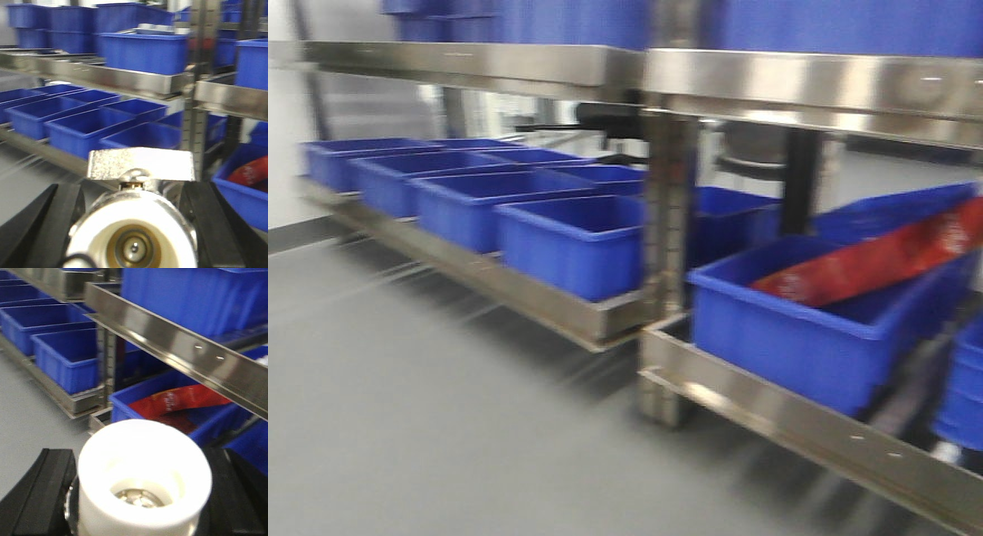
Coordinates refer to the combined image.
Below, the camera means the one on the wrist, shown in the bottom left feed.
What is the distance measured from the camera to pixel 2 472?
130.6cm

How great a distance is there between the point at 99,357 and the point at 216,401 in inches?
22.22

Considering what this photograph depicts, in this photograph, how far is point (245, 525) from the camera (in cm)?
7.9

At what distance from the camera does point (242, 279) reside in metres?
0.586

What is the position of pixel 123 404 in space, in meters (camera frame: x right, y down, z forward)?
(-0.042, 0.012, 1.053)

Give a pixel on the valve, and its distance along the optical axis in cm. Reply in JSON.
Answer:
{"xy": [145, 476], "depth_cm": 10.5}

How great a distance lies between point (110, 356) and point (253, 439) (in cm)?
63.5

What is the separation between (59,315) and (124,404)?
1.092 m

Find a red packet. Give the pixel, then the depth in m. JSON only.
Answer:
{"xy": [180, 402], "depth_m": 1.273}

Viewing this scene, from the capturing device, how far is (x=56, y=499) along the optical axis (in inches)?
3.42

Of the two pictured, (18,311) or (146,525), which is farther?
(18,311)

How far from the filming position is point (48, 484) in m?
0.093

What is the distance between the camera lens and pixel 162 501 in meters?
0.099

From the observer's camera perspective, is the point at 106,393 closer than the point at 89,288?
No

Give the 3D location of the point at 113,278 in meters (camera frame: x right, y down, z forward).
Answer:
(-0.074, -0.434, 0.970)

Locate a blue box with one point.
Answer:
[124,402]

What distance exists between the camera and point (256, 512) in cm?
8.4

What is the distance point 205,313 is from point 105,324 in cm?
32.5

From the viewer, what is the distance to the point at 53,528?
78 millimetres
